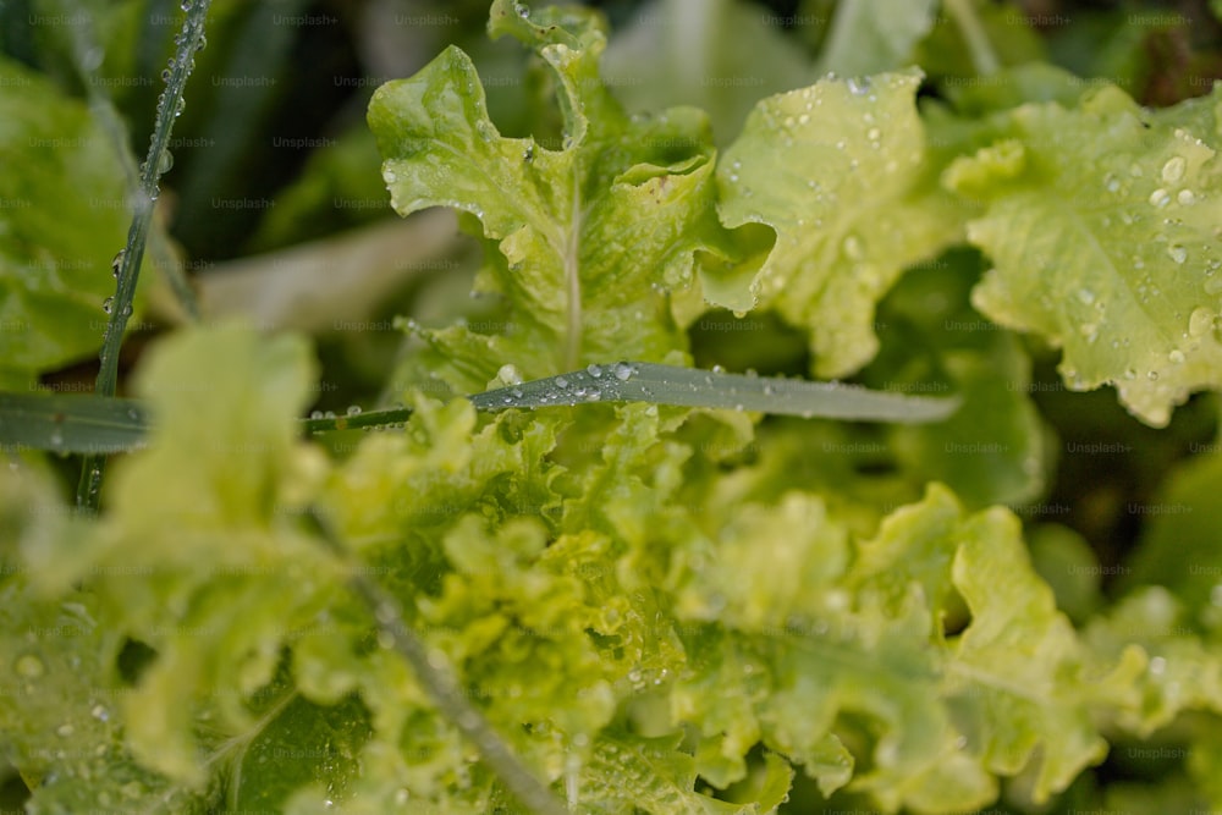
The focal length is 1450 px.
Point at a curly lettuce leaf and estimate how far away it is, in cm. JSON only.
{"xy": [199, 528], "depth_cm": 20.9}
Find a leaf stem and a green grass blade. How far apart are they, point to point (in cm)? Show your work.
Leaf stem: at (572, 282), depth ≈ 31.0 cm
Green grass blade: at (719, 395), depth ≈ 28.6 cm
Difference in the image plane ≈ 3.8 cm
Depth difference = 31.0 − 28.6 = 2.4 cm
Distance = √(difference in the image plane² + depth difference²) = √(3.8² + 2.4²) = 4.5 cm
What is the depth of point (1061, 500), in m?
0.422
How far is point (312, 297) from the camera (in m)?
0.408
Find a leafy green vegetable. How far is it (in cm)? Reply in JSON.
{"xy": [836, 208], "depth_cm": 32.2}
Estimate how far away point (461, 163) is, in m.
0.292
